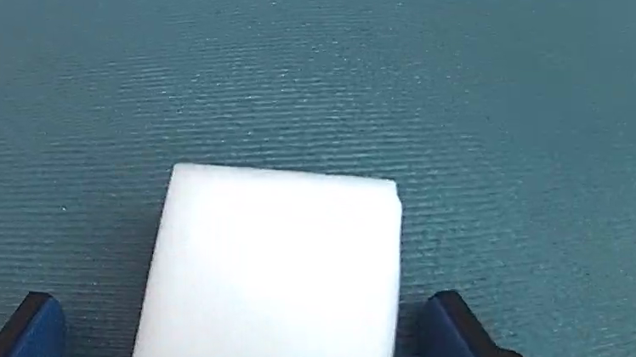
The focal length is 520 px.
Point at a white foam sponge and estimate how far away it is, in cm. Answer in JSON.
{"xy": [272, 285], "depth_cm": 9.6}
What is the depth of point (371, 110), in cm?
15.2
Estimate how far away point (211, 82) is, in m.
0.163
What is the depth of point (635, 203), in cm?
12.5
